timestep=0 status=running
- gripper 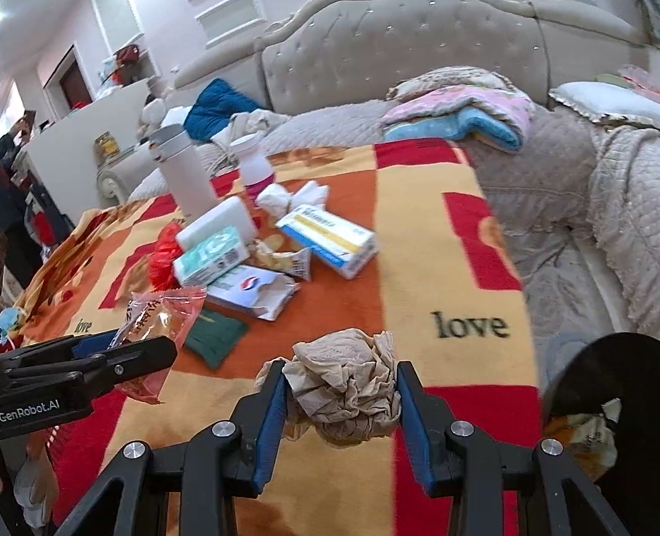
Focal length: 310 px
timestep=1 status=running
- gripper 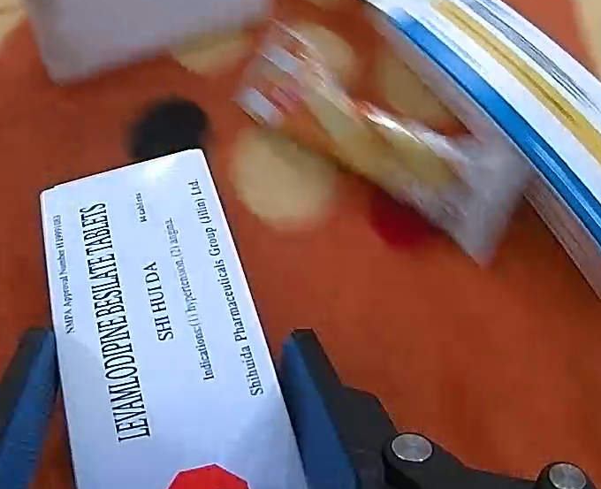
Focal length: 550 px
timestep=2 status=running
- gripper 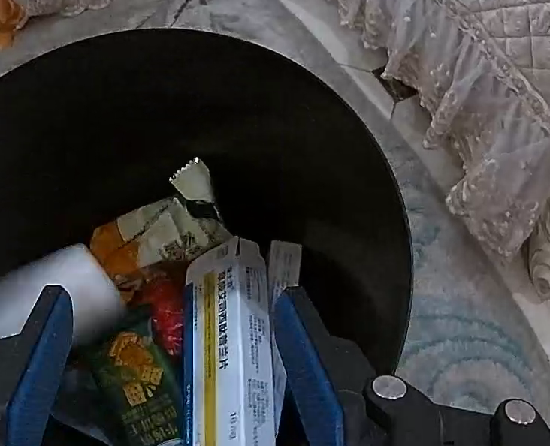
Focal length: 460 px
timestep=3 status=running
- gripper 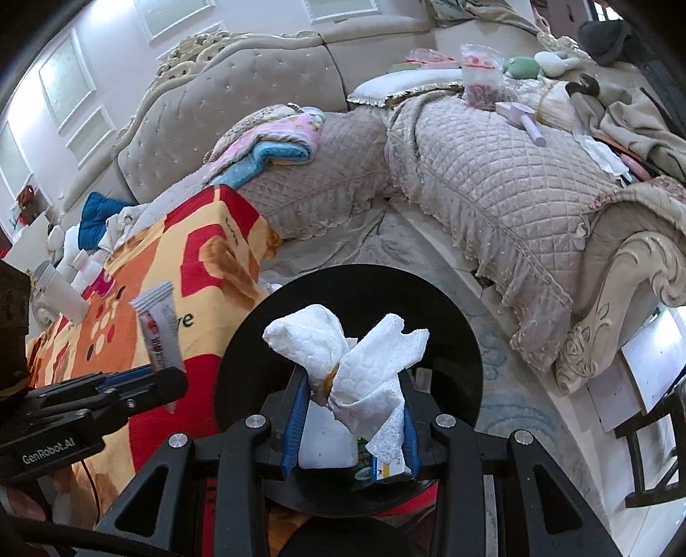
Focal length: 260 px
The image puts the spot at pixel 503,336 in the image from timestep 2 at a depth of 58.3 centimetres.
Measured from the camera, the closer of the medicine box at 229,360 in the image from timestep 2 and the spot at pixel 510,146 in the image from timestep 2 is the medicine box at 229,360 in the image from timestep 2.
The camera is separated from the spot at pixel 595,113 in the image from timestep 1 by 14.3 centimetres.
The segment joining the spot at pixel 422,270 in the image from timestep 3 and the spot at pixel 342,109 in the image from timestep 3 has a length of 117.8 centimetres.
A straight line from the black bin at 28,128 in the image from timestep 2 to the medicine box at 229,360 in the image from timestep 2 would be 14.7 centimetres long.
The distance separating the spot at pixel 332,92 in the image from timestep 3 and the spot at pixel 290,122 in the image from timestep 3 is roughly 68.7 centimetres.
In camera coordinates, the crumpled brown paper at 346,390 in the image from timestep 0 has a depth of 10.0 centimetres.
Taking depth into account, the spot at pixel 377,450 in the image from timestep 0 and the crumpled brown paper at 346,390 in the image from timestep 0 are 8.0 centimetres apart.
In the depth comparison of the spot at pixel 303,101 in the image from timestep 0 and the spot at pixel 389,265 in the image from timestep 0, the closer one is the spot at pixel 389,265 in the image from timestep 0.
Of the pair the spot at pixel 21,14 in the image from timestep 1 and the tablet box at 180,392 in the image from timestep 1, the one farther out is the spot at pixel 21,14 in the image from timestep 1.
